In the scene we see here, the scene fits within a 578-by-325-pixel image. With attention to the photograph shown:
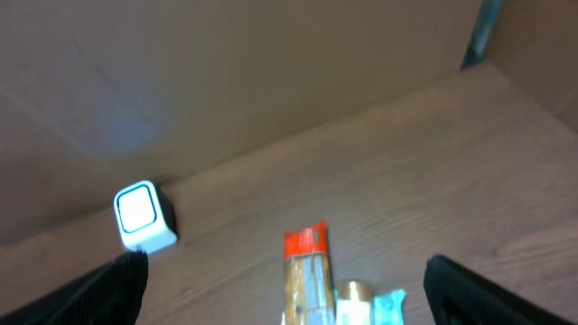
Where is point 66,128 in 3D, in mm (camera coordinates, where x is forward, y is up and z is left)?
(520, 58, 394)

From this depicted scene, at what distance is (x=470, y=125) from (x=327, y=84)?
0.302m

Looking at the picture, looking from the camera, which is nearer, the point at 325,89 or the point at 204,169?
the point at 325,89

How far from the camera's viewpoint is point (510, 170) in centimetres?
52.2

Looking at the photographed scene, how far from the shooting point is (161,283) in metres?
0.563

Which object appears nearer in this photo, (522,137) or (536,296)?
(536,296)

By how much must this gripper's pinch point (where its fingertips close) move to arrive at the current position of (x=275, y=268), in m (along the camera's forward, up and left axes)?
(0.432, -0.159, 0.020)

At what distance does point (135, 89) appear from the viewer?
0.497 metres

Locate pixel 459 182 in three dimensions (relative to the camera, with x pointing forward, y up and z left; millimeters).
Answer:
(532, -40, -316)

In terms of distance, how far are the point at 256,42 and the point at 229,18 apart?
0.061 meters

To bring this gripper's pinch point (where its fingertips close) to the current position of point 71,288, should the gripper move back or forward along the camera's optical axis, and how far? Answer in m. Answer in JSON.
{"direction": "back", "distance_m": 0.028}

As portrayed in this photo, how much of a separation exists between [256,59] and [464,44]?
0.444 m

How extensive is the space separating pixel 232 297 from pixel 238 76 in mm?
396

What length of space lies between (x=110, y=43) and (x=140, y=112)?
0.138 m

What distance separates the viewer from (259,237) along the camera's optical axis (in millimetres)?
567

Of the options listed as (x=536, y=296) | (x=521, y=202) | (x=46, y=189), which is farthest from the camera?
(x=46, y=189)

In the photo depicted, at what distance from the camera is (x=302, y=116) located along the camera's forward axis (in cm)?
65.4

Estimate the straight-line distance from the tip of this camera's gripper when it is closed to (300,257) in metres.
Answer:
0.400

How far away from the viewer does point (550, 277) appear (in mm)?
422

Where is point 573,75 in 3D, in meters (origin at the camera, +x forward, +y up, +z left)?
(0.498, 0.147, -0.491)

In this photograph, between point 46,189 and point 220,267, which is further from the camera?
point 46,189

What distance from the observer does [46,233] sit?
27.77 inches

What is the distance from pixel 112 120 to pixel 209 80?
0.637 ft

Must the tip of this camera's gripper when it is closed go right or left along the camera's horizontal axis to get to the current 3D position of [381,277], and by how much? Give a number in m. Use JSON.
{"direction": "right", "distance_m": 0.156}

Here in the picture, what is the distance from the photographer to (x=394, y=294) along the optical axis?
0.428 m

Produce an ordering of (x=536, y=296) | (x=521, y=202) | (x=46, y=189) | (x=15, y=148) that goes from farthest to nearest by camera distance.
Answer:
(x=46, y=189) > (x=15, y=148) > (x=521, y=202) > (x=536, y=296)

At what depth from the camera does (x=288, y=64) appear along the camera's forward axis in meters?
0.541
